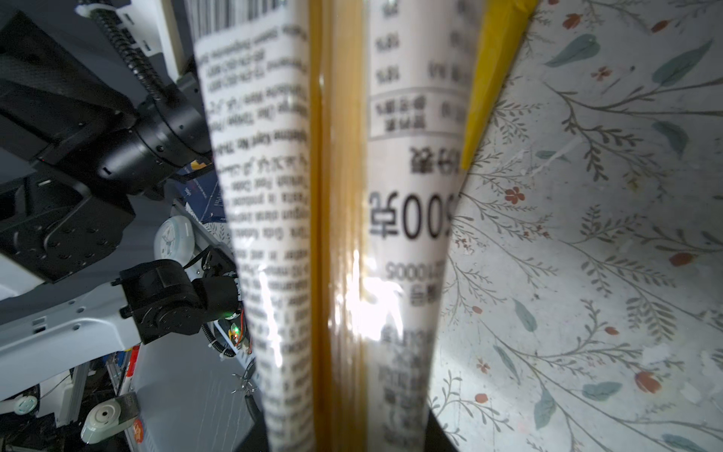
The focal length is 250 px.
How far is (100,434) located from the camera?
0.56 metres

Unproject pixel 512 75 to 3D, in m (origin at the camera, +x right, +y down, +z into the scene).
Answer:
(0.147, -0.124, 0.229)

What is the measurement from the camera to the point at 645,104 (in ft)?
0.59

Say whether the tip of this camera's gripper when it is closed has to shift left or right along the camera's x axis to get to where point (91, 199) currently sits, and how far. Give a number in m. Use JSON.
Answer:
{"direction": "left", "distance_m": 0.199}

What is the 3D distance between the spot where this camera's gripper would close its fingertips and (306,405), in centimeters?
4.4

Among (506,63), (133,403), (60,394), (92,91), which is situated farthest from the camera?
(60,394)

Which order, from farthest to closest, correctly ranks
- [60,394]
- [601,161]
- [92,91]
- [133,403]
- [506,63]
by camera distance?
[60,394] > [133,403] > [506,63] > [601,161] > [92,91]

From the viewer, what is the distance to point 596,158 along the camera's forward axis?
19.3 cm

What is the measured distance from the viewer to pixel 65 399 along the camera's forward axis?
874mm

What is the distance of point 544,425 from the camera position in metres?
0.20

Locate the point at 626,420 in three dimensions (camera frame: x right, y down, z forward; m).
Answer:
(0.191, 0.128, 0.175)

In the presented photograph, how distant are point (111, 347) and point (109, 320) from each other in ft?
0.10

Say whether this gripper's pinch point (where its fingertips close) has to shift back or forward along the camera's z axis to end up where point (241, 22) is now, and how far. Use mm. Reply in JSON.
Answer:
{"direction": "back", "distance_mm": 49}

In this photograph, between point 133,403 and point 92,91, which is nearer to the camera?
point 92,91

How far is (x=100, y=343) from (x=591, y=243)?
0.46m

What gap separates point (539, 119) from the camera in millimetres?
215

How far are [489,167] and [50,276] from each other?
381mm

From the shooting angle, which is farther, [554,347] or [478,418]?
[478,418]

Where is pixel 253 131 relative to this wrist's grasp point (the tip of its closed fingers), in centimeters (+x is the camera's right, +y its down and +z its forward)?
(-1.9, -6.7, -4.7)

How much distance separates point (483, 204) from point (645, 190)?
102 mm

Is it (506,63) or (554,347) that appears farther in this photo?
(506,63)

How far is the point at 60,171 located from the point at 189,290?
0.606 ft

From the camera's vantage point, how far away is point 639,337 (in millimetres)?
174

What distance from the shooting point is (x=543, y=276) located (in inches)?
8.10

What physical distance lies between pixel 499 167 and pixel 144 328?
0.41 metres

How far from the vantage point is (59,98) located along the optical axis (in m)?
0.16

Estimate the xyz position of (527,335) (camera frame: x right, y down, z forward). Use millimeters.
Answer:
(147, 88, 209)
